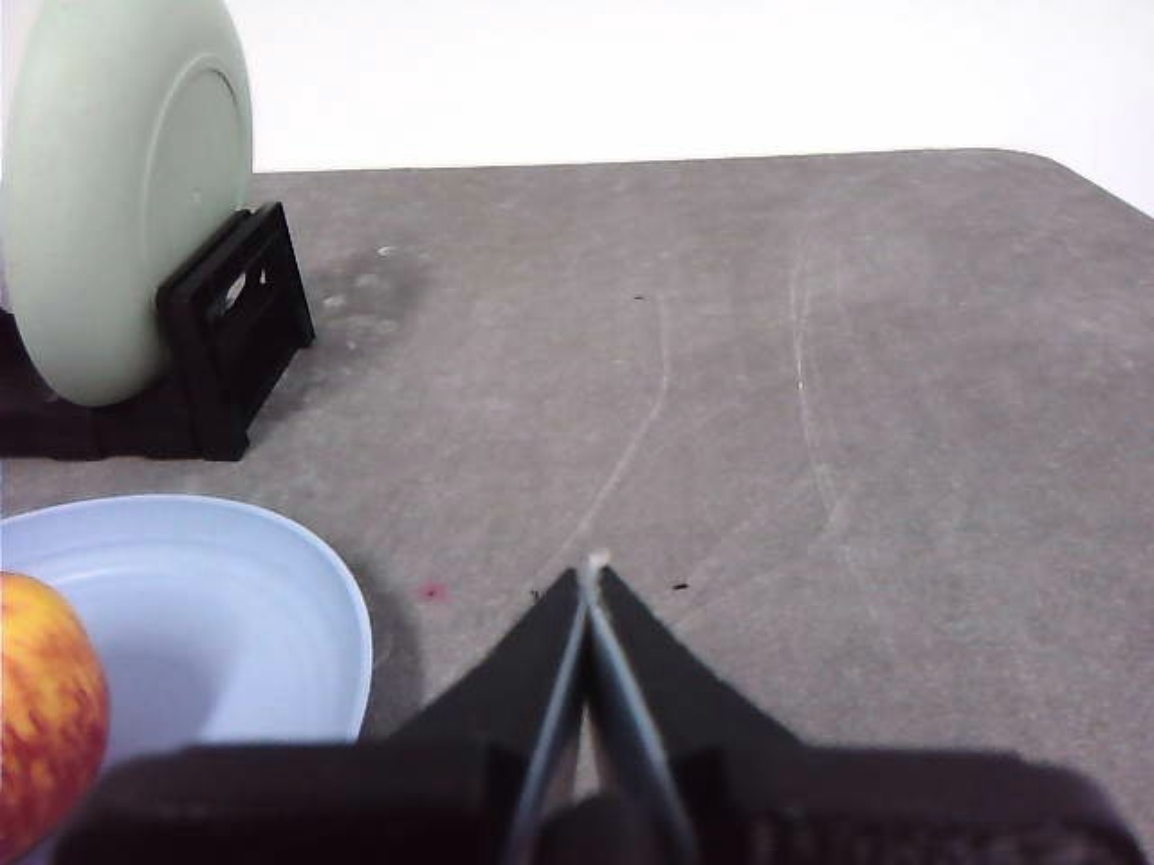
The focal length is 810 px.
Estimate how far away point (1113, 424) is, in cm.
36.5
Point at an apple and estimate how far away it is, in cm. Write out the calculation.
Pixel: (54, 689)
Opposite edges: (54, 591), (54, 828)
Size in pixels = 828 − 591 = 237 px
Real size ≈ 5.8 cm
Distance from the camera = focal length × real size / size in pixels = 810 × 5.8 / 237 = 19.8 cm
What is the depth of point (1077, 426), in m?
0.364
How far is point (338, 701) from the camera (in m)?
0.243
